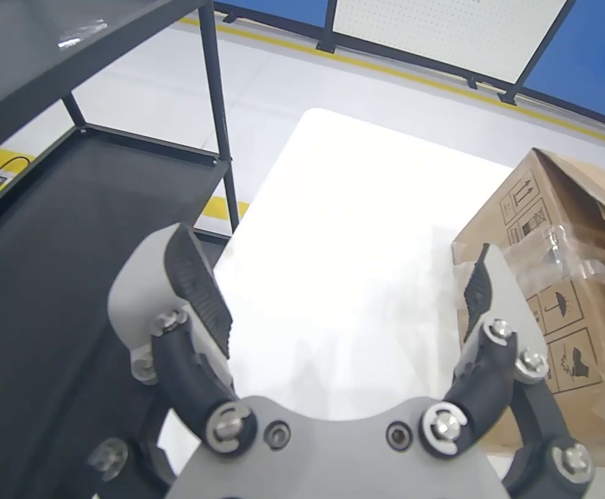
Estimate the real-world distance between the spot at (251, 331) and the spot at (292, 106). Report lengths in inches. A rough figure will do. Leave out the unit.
62
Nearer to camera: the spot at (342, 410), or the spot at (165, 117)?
spot at (342, 410)
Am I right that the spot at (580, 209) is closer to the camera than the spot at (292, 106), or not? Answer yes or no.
Yes
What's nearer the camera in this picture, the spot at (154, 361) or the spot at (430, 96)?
spot at (154, 361)
